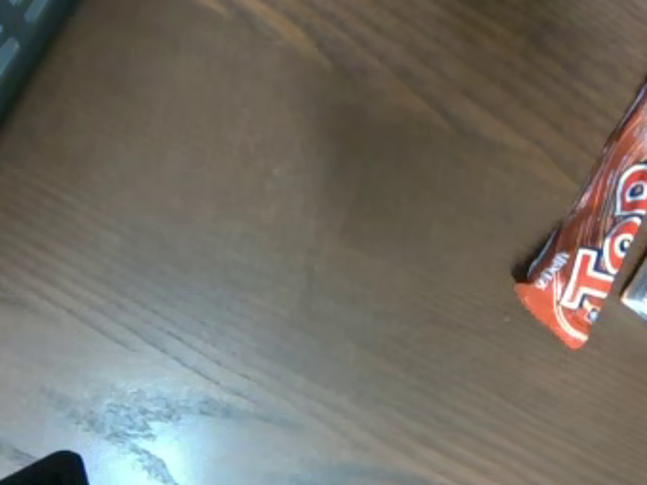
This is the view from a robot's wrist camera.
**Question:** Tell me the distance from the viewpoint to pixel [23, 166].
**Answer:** The distance between the lens and pixel [23, 166] is 0.331 meters.

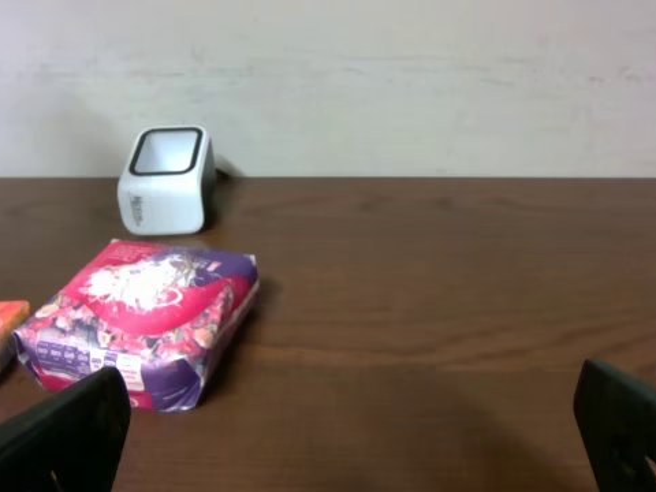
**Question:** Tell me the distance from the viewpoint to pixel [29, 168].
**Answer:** The distance between the lens and pixel [29, 168] is 0.643 meters.

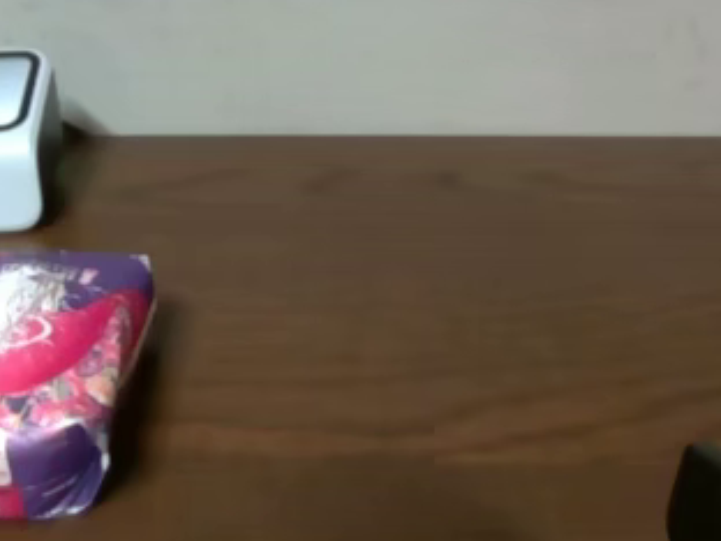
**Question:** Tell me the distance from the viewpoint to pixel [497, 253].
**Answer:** The distance between the lens and pixel [497, 253] is 0.460 meters.

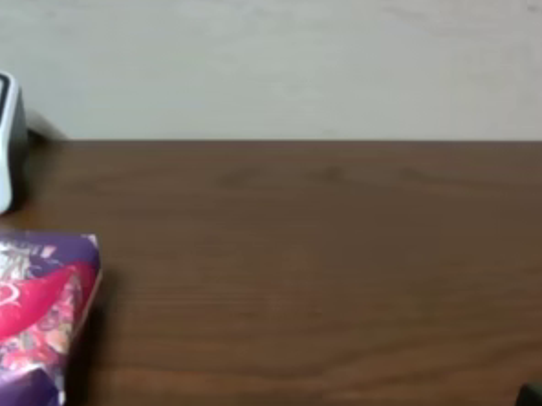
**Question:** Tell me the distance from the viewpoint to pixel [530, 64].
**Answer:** The distance between the lens and pixel [530, 64] is 0.602 meters.

